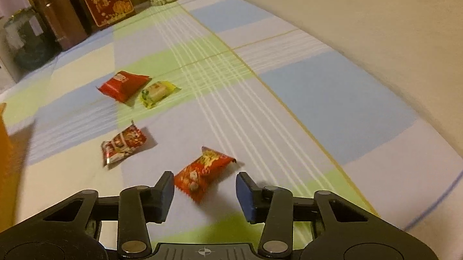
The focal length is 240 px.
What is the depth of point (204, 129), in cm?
24.0
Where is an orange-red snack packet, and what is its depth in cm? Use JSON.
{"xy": [201, 174], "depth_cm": 18.3}
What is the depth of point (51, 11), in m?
0.47
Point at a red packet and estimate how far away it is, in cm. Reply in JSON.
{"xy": [122, 85], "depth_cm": 29.4}
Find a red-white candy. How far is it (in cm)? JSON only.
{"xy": [122, 143], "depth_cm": 23.5}
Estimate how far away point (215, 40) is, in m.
0.37
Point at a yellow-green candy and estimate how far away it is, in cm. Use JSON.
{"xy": [157, 93], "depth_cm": 28.5}
